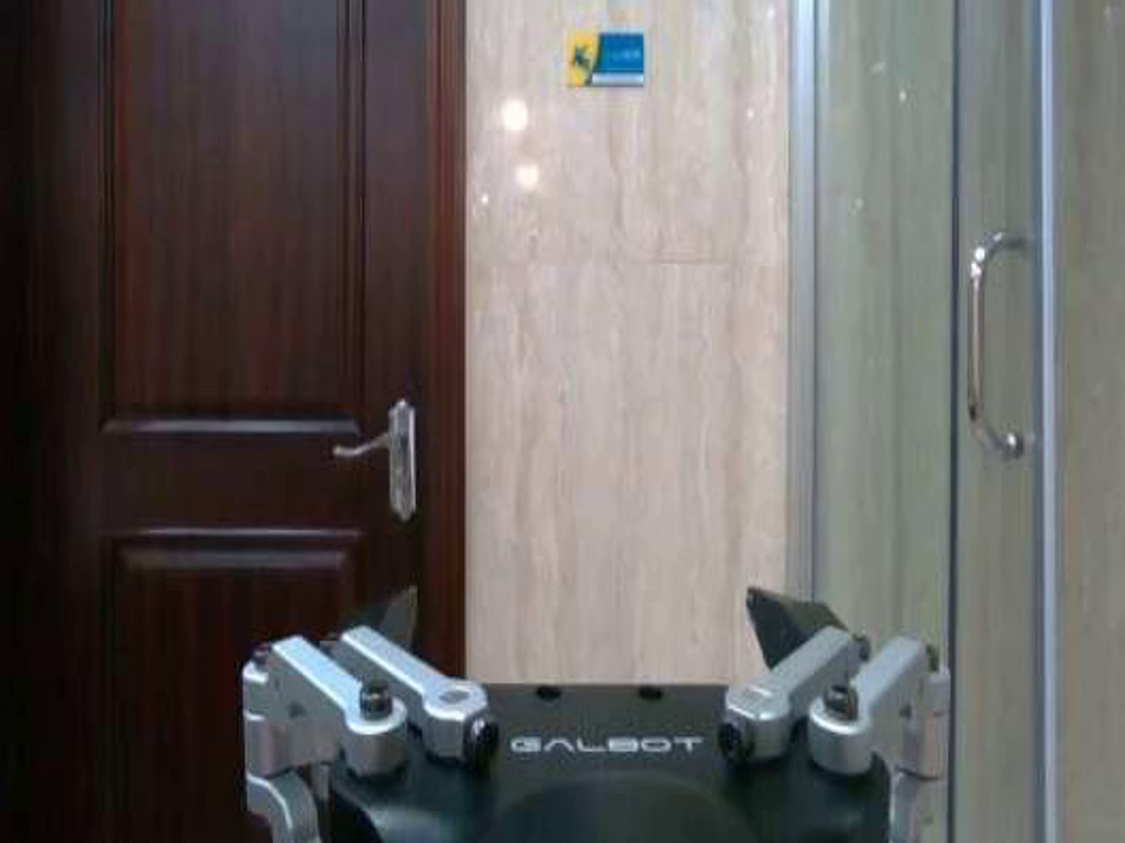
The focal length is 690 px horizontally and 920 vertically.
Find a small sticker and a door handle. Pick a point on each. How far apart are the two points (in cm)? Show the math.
Small sticker: pixel (606, 58), depth ≈ 108.1 cm
Door handle: pixel (397, 441), depth ≈ 115.2 cm
Gap in the image plane ≈ 56.8 cm
Depth gap = 115.2 - 108.1 = 7.1 cm
Distance = sqrt(gap in the image plane^2 + depth gap^2) = sqrt(56.8^2 + 7.1^2) = 57.2 cm
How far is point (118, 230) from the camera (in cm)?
115.0
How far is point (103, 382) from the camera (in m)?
1.148
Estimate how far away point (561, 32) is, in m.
1.080
